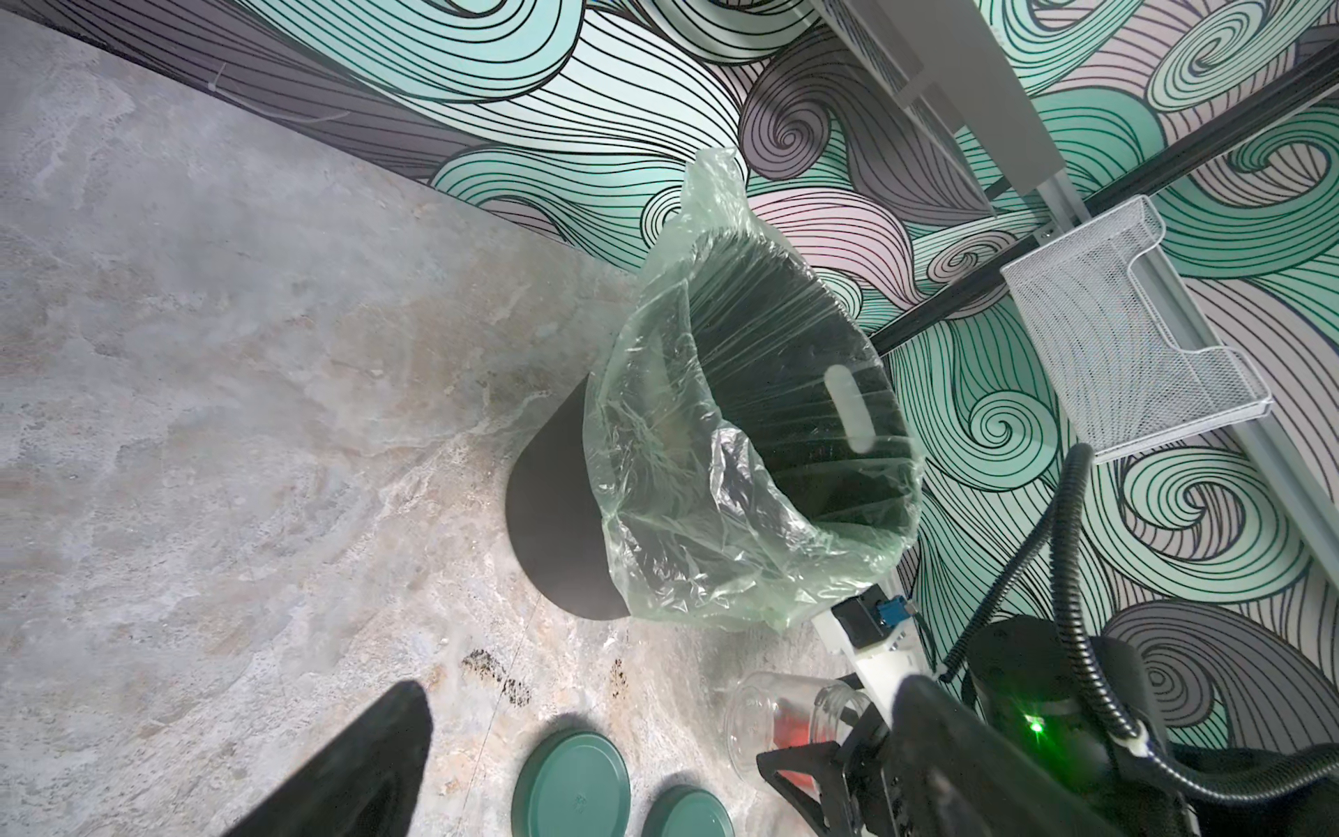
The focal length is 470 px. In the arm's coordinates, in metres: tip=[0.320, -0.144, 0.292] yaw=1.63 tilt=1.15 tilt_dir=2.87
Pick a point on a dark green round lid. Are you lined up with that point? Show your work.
Dark green round lid: pixel (574, 792)
Where the gripper would land, going straight down: (393, 731)
Gap right in the image ≈ 0.126 m
Gap up in the image ≈ -0.033 m
Image right, in the arm's axes = (cos(yaw), sin(yaw)) = (cos(1.63), sin(1.63)) = (-0.059, 0.998)
Image up, in the arm's axes = (-sin(yaw), cos(yaw)) = (-0.998, -0.059)
Move = gap right * image right + gap up * image up = 0.126 * (-0.059, 0.998) + (-0.033) * (-0.998, -0.059) = (0.026, 0.128) m
New position = tip + move = (0.320, -0.144) + (0.026, 0.128) = (0.346, -0.016) m
Distance to move = sqrt(0.026^2 + 0.128^2) = 0.131 m
Lined up (within 0.02 m)? 0.131 >= 0.02, so no
